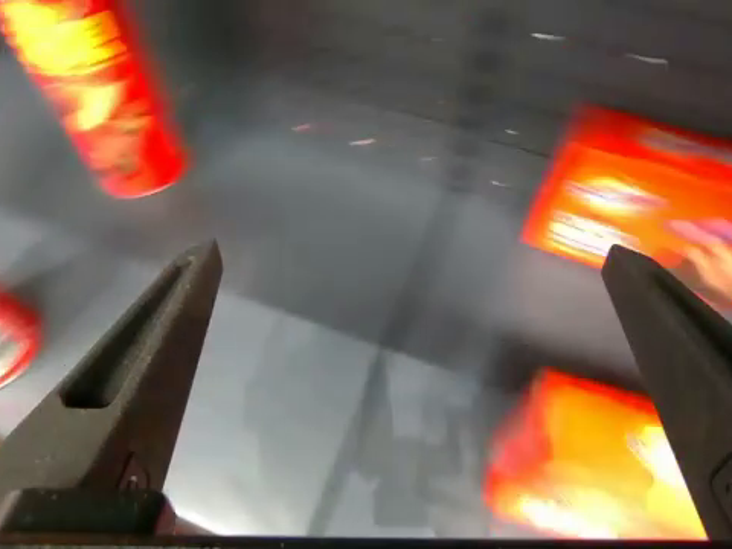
the point at 220,471 camera distance:
29.9 cm
Euclidean the point at 38,438–the point at 220,471:
25.0 cm
viewer distance to the point at 467,351:
34.9 cm
